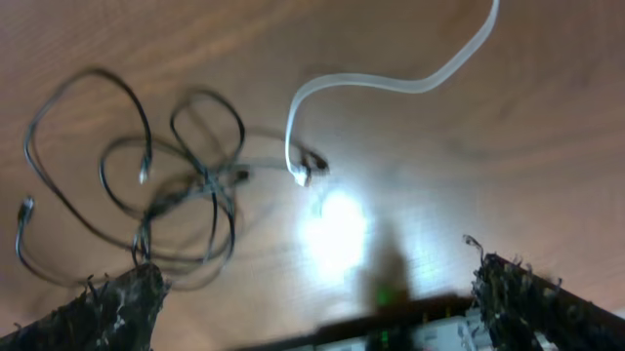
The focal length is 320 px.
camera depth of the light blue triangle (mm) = Not in frame
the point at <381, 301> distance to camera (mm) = 415
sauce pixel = Can't see any sauce
